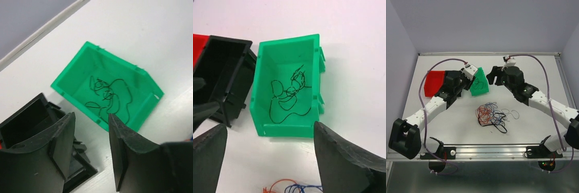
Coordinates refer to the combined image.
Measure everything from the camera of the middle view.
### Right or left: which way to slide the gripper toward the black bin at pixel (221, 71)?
I'm going with left.

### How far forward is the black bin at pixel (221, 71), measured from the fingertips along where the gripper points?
Approx. 12.1in.

